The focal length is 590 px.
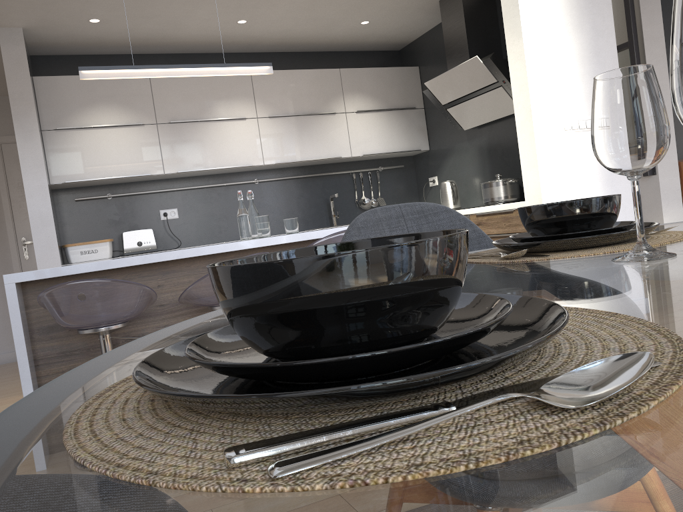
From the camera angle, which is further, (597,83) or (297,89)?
(297,89)

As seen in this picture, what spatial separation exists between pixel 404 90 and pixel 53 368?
158 inches

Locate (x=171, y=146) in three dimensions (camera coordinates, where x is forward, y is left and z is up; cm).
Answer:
(471, 136, 87)

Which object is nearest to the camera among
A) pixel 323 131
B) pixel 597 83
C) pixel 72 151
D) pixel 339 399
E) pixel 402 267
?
pixel 339 399

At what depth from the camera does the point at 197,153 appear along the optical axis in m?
4.79

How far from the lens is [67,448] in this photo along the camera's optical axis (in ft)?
0.93

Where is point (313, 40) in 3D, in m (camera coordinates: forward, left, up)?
(5.20, 0.24, 1.90)

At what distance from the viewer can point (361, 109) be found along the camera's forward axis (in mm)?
5370

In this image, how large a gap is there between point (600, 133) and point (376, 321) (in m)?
0.51

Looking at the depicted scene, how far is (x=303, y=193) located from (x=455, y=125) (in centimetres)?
149

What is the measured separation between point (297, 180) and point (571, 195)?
8.55 feet

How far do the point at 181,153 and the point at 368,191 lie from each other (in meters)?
1.86

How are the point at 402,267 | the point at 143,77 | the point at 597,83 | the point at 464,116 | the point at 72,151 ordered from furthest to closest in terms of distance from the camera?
the point at 464,116, the point at 72,151, the point at 143,77, the point at 597,83, the point at 402,267

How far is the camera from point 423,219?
1450 mm

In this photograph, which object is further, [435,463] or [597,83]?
[597,83]

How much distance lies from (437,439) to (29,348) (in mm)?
2749

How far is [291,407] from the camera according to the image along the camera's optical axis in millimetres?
252

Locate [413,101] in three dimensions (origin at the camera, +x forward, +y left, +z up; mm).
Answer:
(5582, -677, 1457)

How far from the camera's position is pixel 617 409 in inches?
9.2

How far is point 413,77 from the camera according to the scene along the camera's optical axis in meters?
5.59

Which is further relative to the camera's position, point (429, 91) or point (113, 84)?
point (429, 91)

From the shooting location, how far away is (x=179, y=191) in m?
5.04

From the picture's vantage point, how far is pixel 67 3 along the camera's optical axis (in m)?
3.78
